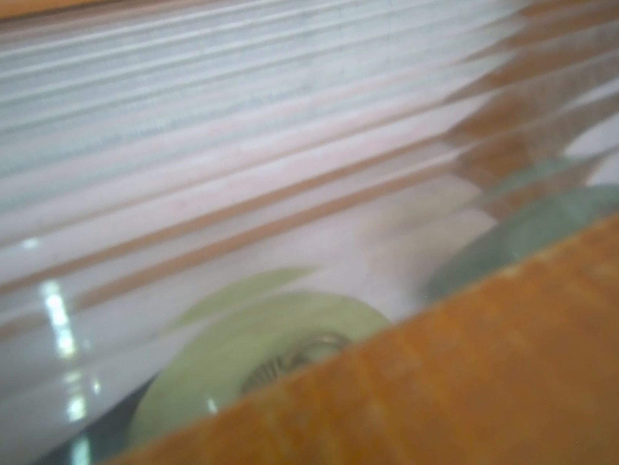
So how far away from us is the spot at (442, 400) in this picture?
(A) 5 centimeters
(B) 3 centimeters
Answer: A
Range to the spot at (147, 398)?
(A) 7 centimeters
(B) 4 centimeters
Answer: A
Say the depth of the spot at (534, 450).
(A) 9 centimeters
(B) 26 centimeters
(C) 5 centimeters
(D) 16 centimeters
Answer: C
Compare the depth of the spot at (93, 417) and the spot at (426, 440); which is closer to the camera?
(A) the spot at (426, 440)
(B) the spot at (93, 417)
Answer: A
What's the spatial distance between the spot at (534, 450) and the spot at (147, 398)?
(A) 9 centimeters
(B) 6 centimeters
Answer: A
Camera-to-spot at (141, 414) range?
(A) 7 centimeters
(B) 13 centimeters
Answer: A
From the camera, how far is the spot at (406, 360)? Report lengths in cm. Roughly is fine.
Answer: 5 centimeters
